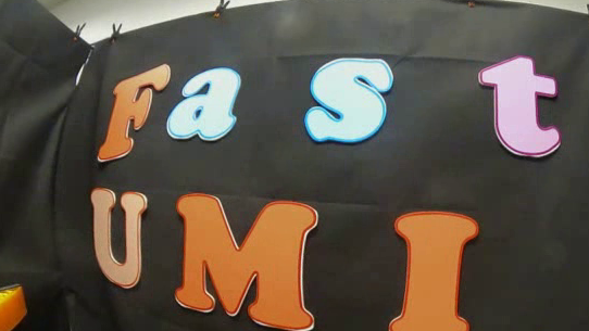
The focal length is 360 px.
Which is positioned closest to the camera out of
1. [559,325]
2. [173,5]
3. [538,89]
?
[559,325]

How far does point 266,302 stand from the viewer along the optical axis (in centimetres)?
69.9

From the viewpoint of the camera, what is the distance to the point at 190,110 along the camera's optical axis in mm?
914

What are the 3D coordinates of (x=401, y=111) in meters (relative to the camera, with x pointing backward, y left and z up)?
(-0.747, -0.233, 0.141)

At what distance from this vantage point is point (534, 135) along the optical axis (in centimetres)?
63.9

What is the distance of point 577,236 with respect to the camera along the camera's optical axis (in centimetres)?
53.2

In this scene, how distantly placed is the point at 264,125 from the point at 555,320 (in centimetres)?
81.3

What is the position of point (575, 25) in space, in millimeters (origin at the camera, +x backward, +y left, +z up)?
(-724, -785, 525)

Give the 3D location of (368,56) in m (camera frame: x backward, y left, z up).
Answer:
(-0.828, -0.169, 0.311)

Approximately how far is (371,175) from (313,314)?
351mm

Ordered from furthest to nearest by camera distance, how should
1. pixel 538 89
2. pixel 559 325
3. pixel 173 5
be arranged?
pixel 173 5 > pixel 538 89 > pixel 559 325

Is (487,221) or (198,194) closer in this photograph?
(487,221)

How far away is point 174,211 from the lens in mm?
846

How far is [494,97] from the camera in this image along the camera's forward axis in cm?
69.6

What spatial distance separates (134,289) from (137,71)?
29.53 inches

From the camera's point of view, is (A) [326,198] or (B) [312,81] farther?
(B) [312,81]

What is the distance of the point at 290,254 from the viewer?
70.9 cm

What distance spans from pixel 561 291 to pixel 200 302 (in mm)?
802

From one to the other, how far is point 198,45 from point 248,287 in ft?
2.583

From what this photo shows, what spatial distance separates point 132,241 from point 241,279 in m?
0.371

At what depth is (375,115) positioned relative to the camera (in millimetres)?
758

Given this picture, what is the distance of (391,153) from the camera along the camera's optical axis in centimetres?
71.7

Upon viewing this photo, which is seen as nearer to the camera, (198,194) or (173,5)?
(198,194)
